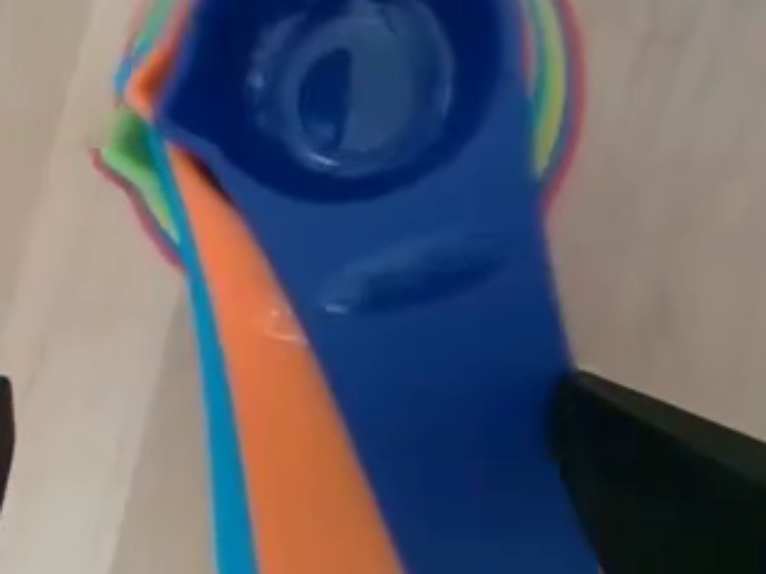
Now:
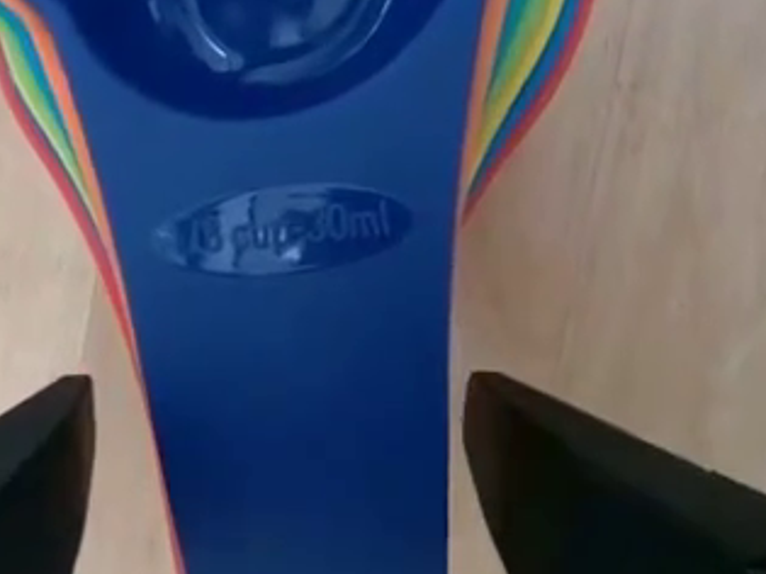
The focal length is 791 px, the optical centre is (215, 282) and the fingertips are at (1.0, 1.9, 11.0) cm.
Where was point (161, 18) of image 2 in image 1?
[265, 127]
